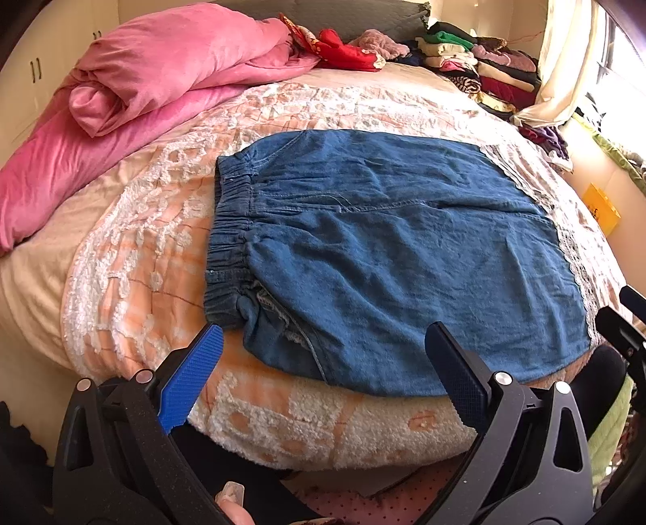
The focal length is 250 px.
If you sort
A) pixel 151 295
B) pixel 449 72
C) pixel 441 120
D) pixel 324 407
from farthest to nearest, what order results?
pixel 449 72 > pixel 441 120 > pixel 151 295 > pixel 324 407

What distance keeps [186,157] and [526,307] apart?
1.545 ft

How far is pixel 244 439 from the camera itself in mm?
156

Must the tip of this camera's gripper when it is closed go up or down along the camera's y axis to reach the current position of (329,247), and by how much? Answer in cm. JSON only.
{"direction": "up", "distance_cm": 4.3}

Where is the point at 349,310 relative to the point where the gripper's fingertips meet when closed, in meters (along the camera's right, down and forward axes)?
(0.019, 0.002, 0.043)

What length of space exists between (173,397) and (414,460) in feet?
0.727

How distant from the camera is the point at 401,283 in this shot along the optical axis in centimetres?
19.5

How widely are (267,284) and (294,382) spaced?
0.074 meters

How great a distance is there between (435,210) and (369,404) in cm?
19.1

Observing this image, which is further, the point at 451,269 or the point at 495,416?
the point at 451,269

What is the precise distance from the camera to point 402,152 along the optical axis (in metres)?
0.331

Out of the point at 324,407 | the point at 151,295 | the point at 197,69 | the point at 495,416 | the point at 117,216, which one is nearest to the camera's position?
the point at 495,416

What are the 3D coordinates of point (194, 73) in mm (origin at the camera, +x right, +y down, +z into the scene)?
(-237, -340, 320)

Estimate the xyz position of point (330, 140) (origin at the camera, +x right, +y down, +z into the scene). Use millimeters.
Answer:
(11, -156, 305)

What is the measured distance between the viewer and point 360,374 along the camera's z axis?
15.0cm

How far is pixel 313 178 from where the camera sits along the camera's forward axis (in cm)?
26.3

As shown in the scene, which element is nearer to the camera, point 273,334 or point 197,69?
point 273,334

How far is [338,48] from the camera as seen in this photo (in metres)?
0.742

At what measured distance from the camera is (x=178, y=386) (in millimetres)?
65

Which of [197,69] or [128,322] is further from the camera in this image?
[197,69]

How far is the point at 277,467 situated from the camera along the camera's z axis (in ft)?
0.581

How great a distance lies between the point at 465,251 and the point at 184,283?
0.863ft

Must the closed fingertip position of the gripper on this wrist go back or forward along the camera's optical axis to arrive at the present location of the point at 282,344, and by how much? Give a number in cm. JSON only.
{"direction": "forward", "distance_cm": 3.0}

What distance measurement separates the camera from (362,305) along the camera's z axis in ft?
0.579

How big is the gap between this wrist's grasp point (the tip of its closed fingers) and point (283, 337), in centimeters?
4.5

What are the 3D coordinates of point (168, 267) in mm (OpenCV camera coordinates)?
(-141, 9, 198)
